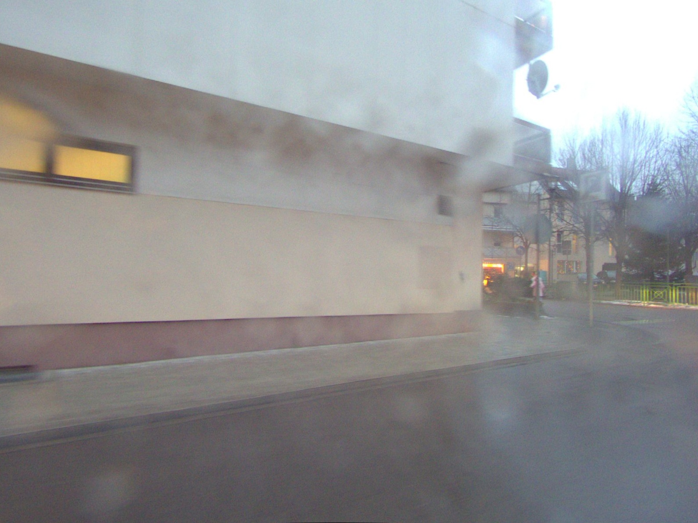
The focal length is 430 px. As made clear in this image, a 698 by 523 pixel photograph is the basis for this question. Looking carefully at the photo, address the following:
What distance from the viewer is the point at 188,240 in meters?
6.69

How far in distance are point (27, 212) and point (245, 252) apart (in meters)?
3.02

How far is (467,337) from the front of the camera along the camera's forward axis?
916cm

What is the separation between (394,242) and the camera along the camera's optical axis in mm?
8927

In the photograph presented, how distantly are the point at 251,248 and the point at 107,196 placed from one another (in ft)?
7.40

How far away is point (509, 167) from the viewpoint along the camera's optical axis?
10332mm

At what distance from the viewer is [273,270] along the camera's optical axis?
7.45 meters

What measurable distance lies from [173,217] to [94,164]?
1.26m

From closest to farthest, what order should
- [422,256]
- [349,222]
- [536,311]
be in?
[349,222] → [422,256] → [536,311]

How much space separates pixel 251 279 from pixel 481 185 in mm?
7747

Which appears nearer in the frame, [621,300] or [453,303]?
[453,303]

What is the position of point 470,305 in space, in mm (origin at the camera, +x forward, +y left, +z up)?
(10172, -2861, -1005)

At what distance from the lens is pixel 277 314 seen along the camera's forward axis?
24.6ft

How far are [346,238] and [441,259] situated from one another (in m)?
2.55

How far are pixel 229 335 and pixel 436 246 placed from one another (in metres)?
4.87

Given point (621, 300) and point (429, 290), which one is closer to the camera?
point (429, 290)

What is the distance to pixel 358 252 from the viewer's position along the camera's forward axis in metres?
8.45

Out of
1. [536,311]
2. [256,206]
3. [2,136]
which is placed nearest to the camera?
[2,136]

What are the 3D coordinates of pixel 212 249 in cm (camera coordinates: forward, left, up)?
(691, 222, 19)

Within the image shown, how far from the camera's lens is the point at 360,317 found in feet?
27.8

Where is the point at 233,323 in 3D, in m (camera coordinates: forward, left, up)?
(7.08, 1.93, -0.98)

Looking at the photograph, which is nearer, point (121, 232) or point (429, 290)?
point (121, 232)

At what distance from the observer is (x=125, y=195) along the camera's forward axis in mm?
6195
